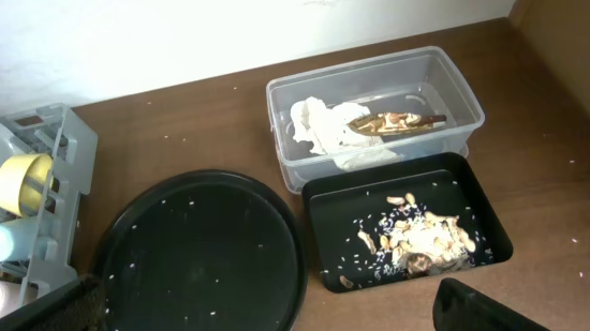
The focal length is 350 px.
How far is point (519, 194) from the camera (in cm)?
55.3
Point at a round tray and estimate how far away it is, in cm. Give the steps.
Location: (200, 268)
Edge pixels: (96, 265), (305, 265)
Size in pixels = 305 - 96 = 209 px
True size ≈ 35.4 cm
Distance from the camera = focal length * true size / size in pixels = 350 * 35.4 / 209 = 59.3 cm
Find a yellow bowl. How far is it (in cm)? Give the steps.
Location: (24, 166)
Edge pixels: (11, 212), (28, 155)
Size in pixels = sqrt((28 - 11)^2 + (212 - 155)^2) = 59 px
True size ≈ 9.9 cm
Distance from the camera = focal length * true size / size in pixels = 350 * 9.9 / 59 = 58.7 cm
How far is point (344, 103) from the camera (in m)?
0.674
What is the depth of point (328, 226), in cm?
57.2
